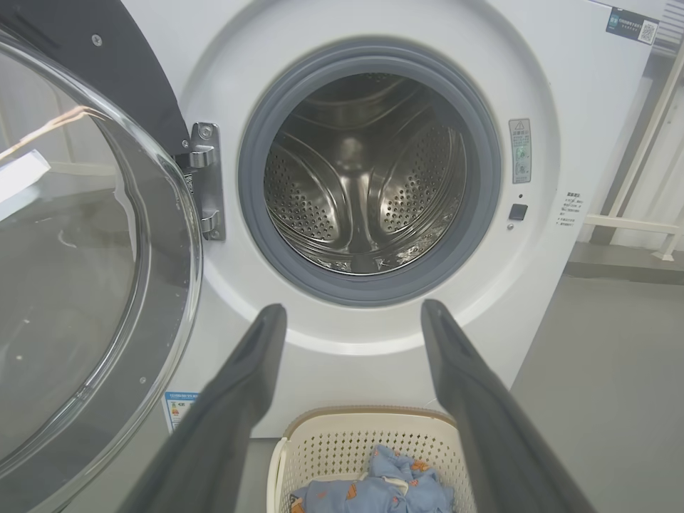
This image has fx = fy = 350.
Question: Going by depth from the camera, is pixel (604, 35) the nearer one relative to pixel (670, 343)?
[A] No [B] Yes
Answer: B

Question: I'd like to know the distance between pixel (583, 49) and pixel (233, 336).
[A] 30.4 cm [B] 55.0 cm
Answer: B

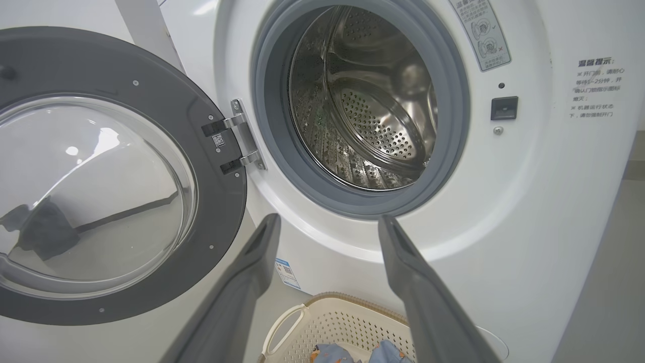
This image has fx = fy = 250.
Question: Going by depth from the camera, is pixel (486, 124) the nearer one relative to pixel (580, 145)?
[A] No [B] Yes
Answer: A

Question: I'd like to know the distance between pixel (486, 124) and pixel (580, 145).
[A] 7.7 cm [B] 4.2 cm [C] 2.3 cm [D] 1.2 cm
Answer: A

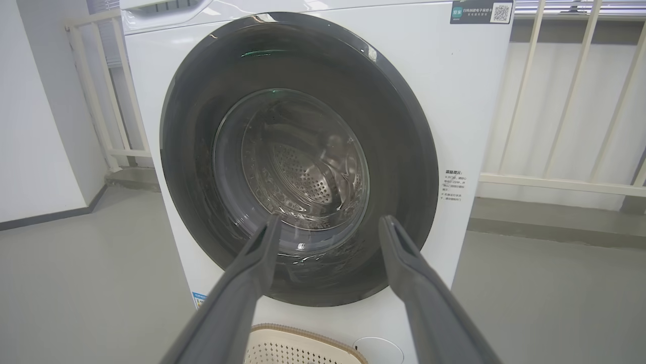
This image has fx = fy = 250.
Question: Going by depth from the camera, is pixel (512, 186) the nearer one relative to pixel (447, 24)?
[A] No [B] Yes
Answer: A

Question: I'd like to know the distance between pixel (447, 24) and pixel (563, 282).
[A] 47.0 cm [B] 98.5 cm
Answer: B

